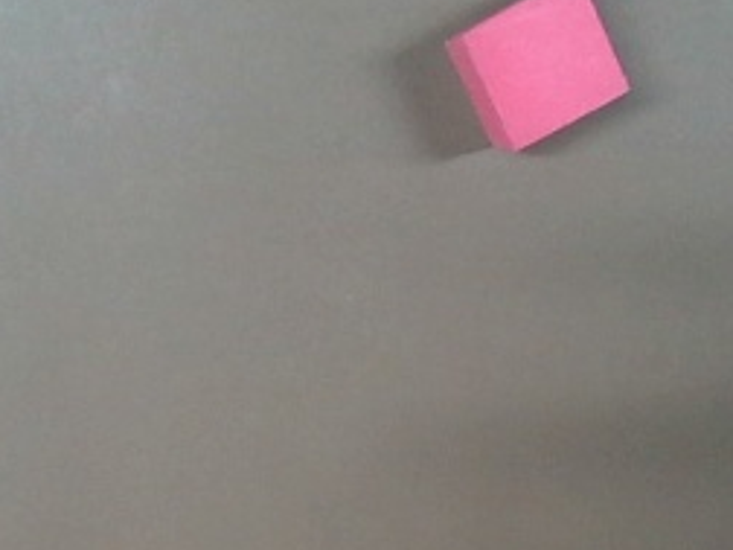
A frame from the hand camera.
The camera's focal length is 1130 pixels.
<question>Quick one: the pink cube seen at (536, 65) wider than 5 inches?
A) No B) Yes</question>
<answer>A) No</answer>
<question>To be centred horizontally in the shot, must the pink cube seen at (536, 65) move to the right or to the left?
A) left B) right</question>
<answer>A) left</answer>
